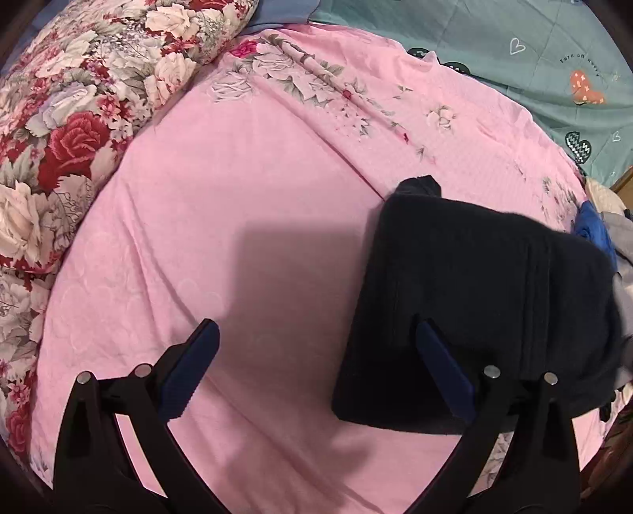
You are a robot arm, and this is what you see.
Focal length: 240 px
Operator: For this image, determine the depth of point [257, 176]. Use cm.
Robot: 19.8 cm
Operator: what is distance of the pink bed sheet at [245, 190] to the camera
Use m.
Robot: 0.190 m
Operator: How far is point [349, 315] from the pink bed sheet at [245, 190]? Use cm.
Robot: 12.8 cm
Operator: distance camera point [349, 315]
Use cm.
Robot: 16.5 cm
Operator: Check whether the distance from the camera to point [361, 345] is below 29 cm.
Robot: yes
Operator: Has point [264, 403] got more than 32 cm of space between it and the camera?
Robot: no
